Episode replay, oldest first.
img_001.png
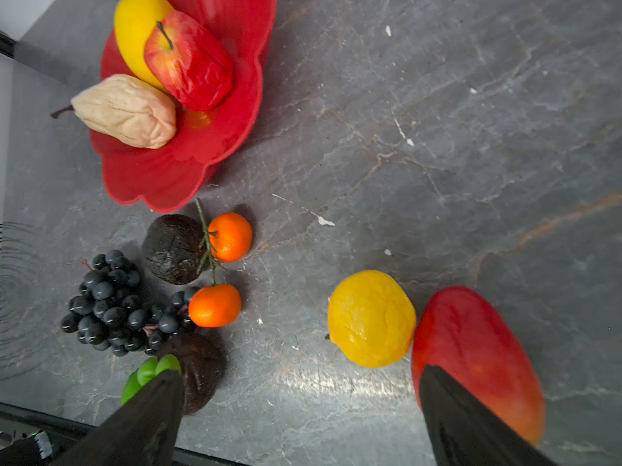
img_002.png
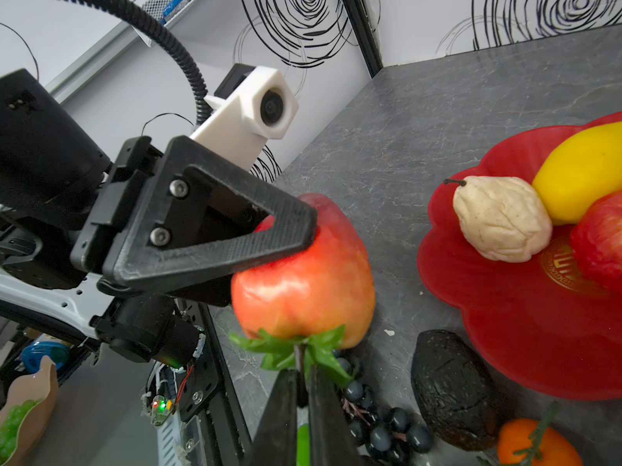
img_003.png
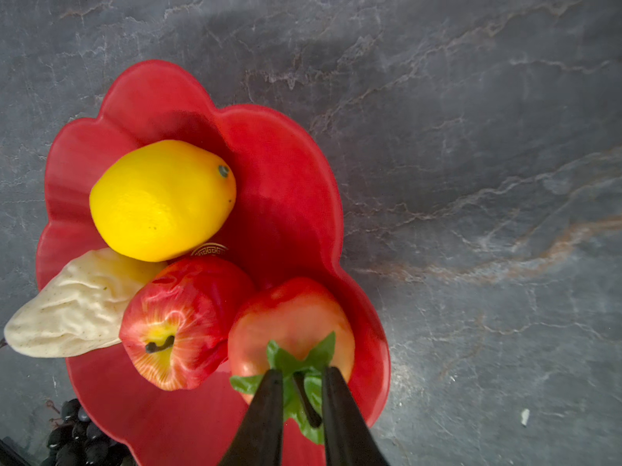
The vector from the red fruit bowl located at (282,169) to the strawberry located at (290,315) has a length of 6.7 centimetres.
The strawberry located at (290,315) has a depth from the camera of 11.1 centimetres.
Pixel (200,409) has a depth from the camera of 19.9 centimetres.
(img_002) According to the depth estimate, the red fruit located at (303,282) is 9.6 centimetres from the camera.
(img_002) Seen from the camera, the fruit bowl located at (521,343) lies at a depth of 20.3 centimetres.
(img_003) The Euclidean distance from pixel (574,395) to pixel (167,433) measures 25.4 centimetres.
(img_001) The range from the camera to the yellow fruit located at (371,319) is 14.9 centimetres.
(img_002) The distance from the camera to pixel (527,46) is 45.9 centimetres.
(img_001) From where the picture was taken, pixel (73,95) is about 42.8 centimetres away.
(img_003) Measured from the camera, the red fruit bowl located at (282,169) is 13.3 centimetres away.
